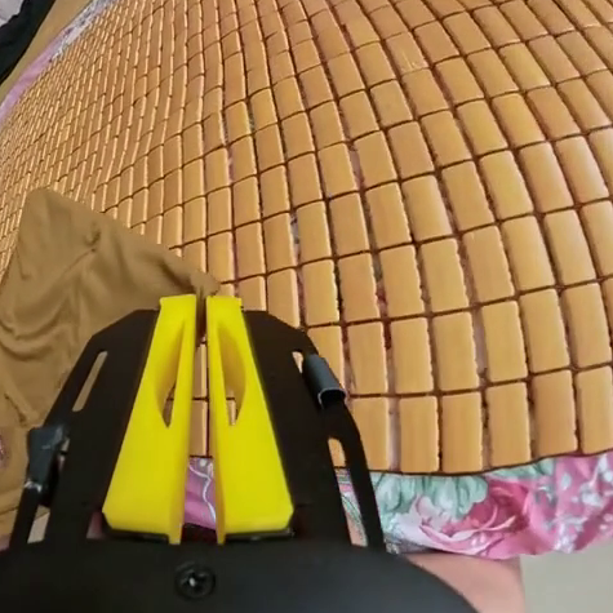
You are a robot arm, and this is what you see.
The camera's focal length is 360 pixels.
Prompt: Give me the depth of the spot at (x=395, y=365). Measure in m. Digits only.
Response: 0.188

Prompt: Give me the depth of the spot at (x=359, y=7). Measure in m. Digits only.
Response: 0.241

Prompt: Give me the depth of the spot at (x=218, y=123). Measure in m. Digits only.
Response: 0.272

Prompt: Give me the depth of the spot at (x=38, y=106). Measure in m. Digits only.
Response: 0.523

